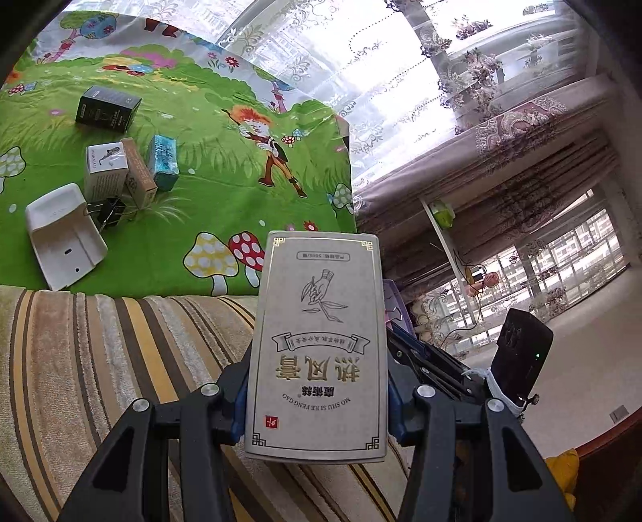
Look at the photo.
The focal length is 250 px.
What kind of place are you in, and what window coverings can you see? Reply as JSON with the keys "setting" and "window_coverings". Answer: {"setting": "indoor room in a home", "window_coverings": ["sheer patterned curtains", "brownish drapes"]}
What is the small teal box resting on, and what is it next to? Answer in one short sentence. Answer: The teal box is on the green cartoon-print cloth, next to a small brown box.
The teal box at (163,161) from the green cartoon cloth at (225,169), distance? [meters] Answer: 0.12 m.
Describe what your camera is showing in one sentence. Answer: A black gripper holds a pale box with Chinese characters and a drawing of a hand on it, in front of a striped fabric surface and a cartoon-print cloth with several small boxes and a white plastic container, with curtained windows beyond.
